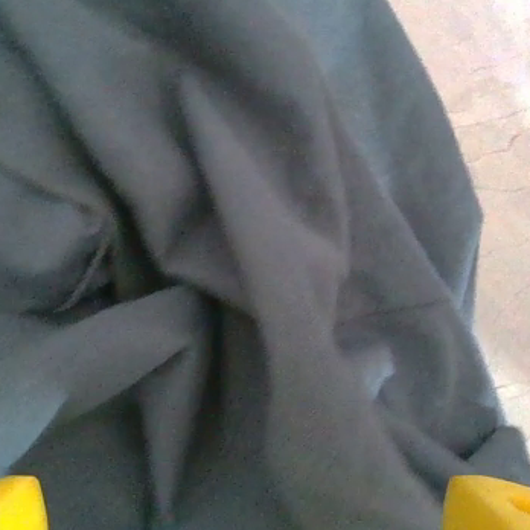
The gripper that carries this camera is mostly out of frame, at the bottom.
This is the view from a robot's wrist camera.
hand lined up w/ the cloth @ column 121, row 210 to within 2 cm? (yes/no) No.
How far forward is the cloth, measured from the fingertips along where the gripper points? 8.3 cm.
